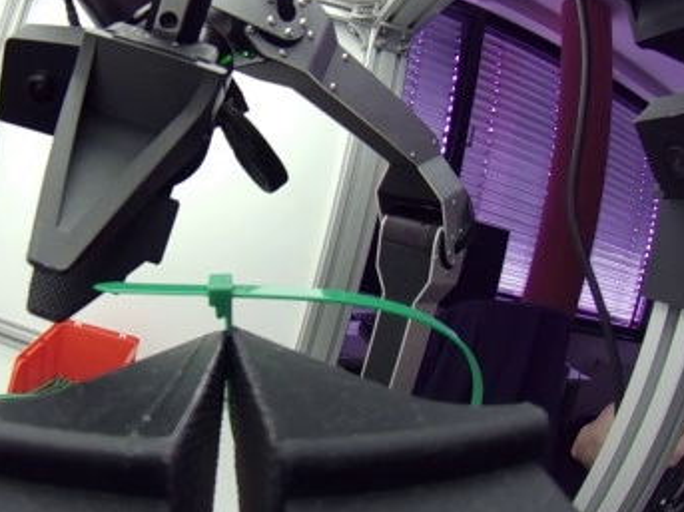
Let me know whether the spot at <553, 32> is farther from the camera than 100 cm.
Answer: yes
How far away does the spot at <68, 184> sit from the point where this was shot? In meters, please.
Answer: 0.099 m
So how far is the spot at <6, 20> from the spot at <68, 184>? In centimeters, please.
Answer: 86.3 cm
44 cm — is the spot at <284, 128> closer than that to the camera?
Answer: no
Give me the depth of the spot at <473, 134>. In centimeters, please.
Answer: 272.0 cm
